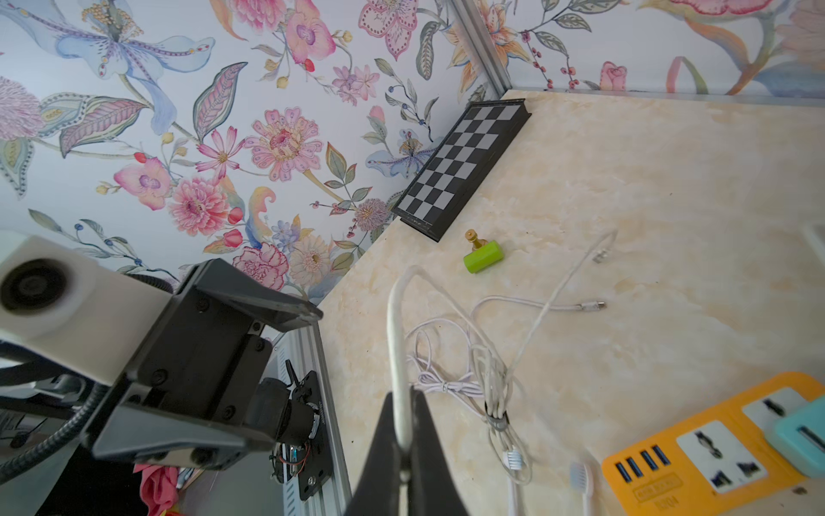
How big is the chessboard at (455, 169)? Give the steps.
Physical span ~ 32.0 cm
Opposite edges: (413, 227), (506, 100)
Span in the image = sqrt((506 - 413)**2 + (227 - 100)**2) = 157 px
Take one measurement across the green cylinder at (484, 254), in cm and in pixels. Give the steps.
Physical span ~ 6.0 cm
Opposite edges: (465, 265), (500, 247)
Span in the image = sqrt((500 - 465)**2 + (265 - 247)**2) = 39 px
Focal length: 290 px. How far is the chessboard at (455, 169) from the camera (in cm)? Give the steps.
Distance = focal length * physical span / span in the image = 290 * 32.0 / 157 = 59.1 cm
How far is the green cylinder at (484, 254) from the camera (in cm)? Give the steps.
Distance = focal length * physical span / span in the image = 290 * 6.0 / 39 = 44.6 cm
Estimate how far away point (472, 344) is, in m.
0.401
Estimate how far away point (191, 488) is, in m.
0.697
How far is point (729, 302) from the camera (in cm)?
27.0
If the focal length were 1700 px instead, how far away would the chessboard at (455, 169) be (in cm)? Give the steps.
Distance = focal length * physical span / span in the image = 1700 * 32.0 / 157 = 346.5 cm
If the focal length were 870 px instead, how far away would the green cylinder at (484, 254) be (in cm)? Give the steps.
Distance = focal length * physical span / span in the image = 870 * 6.0 / 39 = 133.8 cm
